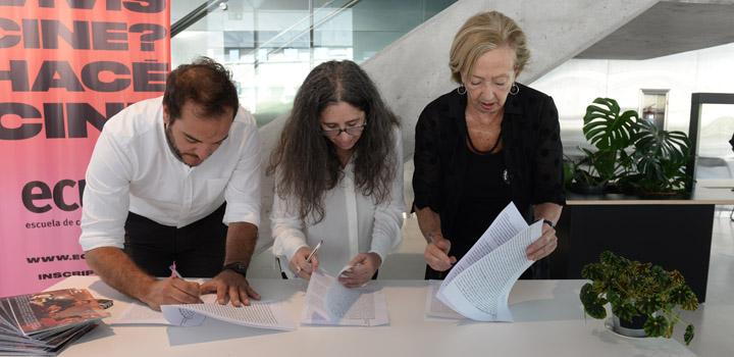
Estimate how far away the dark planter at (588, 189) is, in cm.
370.7
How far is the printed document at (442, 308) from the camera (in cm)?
145.6
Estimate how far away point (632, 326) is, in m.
1.276
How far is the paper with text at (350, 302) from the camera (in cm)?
144.0
